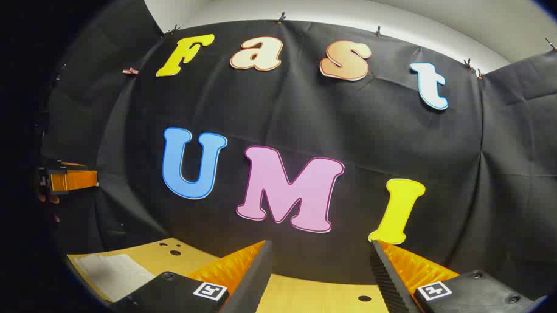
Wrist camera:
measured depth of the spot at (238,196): 77.6cm
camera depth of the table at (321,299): 59.5cm
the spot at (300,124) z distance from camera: 75.2cm
